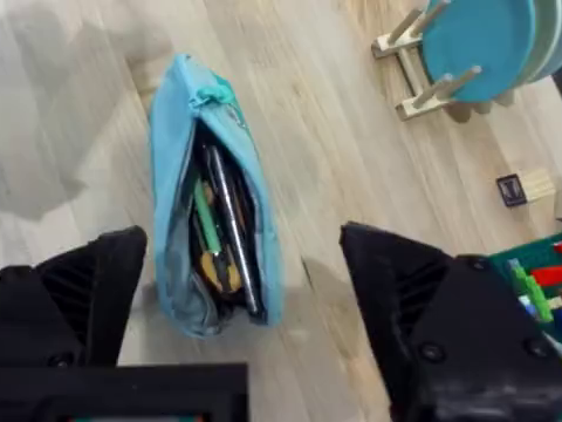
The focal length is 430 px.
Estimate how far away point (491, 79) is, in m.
0.359
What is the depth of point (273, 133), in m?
0.410
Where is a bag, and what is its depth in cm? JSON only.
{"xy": [203, 148], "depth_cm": 34.8}
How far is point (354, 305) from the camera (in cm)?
39.1
